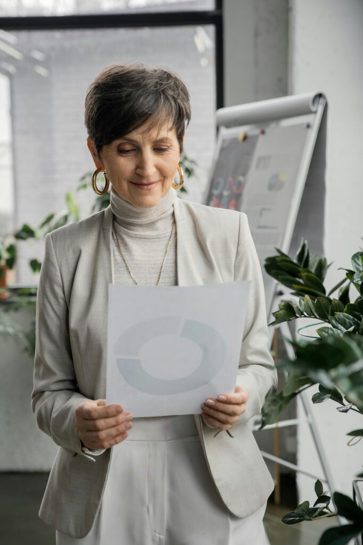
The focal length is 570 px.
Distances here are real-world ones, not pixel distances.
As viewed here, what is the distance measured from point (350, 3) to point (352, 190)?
2.87 ft

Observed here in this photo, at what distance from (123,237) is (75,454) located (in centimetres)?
43

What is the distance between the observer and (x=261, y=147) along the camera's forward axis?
2369mm

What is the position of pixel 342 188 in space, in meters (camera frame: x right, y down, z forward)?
(0.78, -0.41, 2.76)

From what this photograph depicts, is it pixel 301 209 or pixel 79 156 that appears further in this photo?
pixel 79 156

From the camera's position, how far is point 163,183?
1069 millimetres

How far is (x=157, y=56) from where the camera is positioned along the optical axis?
3.31m

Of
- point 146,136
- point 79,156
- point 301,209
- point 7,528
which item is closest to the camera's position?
point 146,136

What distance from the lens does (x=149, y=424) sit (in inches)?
41.4

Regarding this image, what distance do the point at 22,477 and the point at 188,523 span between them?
8.27 ft

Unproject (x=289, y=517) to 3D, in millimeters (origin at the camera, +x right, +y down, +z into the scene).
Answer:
(167, 379, 883)

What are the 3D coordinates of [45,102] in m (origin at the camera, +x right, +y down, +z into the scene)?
(-0.81, -1.01, 3.38)

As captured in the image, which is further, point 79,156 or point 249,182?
point 79,156

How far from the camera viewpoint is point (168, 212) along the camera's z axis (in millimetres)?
1144

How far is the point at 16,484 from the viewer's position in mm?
3174

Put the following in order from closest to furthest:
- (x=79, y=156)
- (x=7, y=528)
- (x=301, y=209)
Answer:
(x=301, y=209), (x=7, y=528), (x=79, y=156)

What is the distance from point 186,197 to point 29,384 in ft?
4.66

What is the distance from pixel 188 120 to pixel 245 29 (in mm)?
2237

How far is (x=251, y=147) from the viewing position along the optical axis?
95.2 inches

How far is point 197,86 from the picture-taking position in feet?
10.8

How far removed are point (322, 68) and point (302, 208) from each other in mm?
909

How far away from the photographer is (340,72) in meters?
2.70
